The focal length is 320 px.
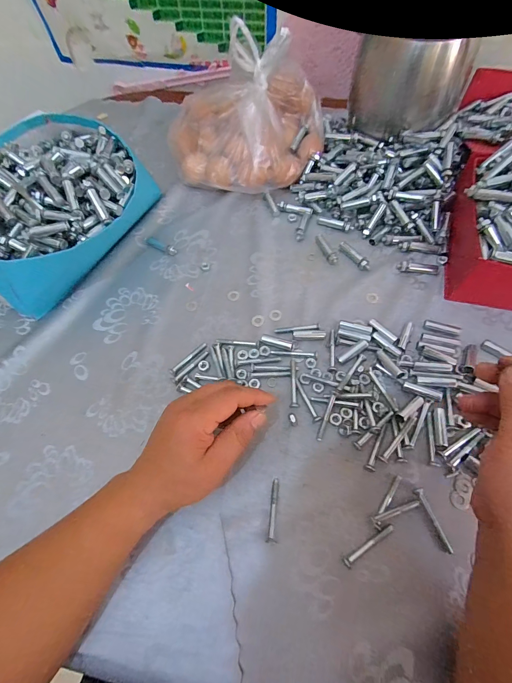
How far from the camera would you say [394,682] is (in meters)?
0.26

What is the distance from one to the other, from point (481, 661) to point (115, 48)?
1.00 meters

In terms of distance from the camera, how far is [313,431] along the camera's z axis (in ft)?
1.13

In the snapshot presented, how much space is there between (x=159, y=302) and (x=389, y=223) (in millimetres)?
344

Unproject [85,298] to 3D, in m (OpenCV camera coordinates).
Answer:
(-0.236, -0.060, 0.448)

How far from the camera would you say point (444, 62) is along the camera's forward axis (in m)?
0.43

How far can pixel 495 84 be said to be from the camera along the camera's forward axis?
1.621 feet

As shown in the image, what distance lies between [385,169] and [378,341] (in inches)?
10.79

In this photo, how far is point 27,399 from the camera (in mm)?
385

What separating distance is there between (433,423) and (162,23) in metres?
0.80

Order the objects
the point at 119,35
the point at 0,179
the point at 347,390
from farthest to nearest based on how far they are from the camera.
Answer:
the point at 119,35 → the point at 0,179 → the point at 347,390

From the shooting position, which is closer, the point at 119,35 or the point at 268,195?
the point at 268,195

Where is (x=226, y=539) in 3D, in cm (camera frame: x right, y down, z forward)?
(-2.8, 18.9, 30.9)

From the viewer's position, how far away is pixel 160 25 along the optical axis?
0.59m

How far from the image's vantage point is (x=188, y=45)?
61.5cm

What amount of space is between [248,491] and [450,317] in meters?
0.32

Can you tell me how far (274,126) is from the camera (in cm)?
47.4

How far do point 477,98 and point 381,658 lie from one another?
2.400ft

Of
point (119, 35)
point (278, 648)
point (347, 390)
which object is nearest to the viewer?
point (278, 648)

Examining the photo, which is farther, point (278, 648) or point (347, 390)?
point (347, 390)

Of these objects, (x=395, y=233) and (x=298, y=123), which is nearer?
(x=395, y=233)

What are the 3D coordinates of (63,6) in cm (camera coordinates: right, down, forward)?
(-35.5, -61.8, 59.6)

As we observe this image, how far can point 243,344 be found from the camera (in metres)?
0.40
